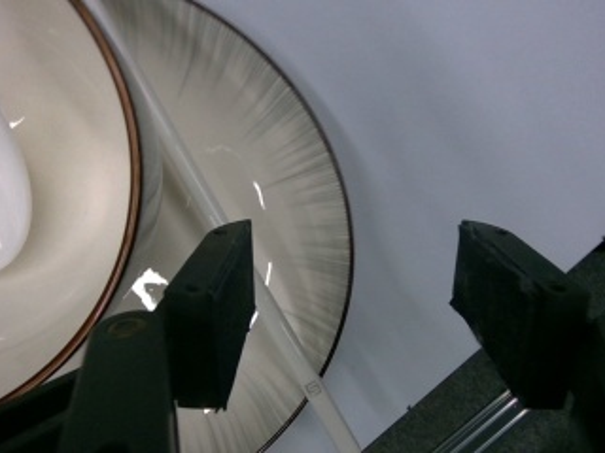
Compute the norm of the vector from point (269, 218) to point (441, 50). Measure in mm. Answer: About 99 millimetres.
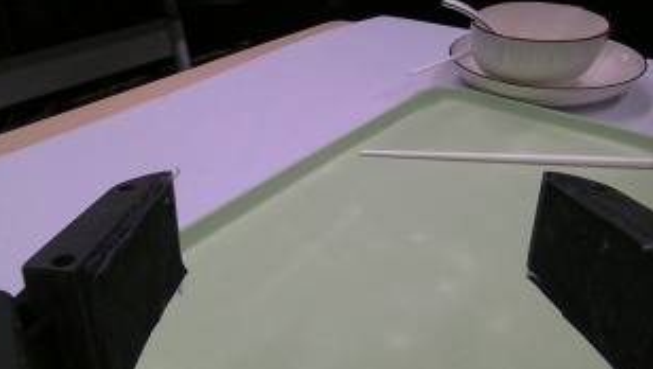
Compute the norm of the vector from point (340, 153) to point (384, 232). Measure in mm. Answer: About 100 millimetres.
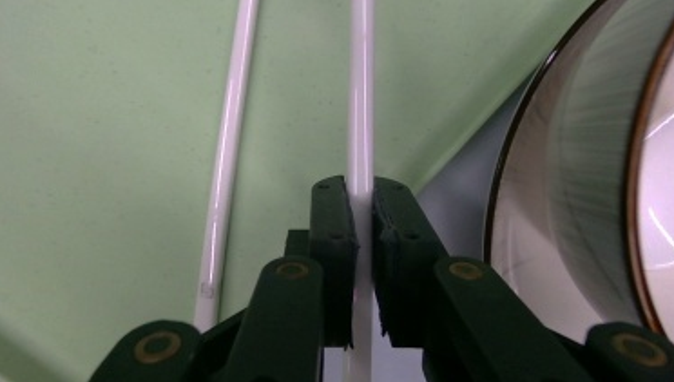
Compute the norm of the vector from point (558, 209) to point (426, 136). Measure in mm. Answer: About 45 millimetres.
